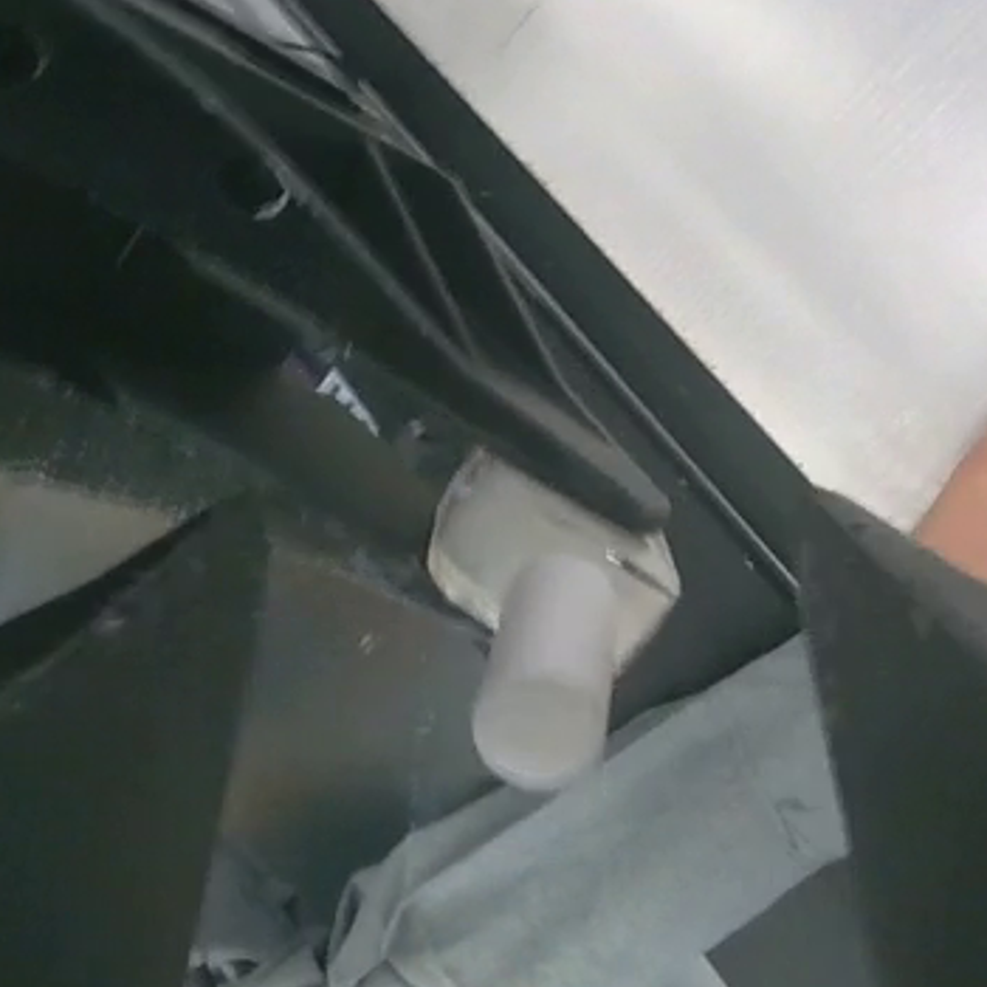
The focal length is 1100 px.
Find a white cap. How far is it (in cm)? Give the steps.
Position in the image: (548, 686)
Opposite edges: (490, 664), (610, 682)
Span in pixels = sqrt((610 - 490)^2 + (682 - 664)^2) = 121 px
Physical span: about 1.5 cm
Depth = focal length * physical span / span in pixels = 1100 * 1.5 / 121 = 13.6 cm
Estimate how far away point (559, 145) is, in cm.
45.3
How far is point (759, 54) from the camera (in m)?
0.41
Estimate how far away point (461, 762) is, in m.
0.50
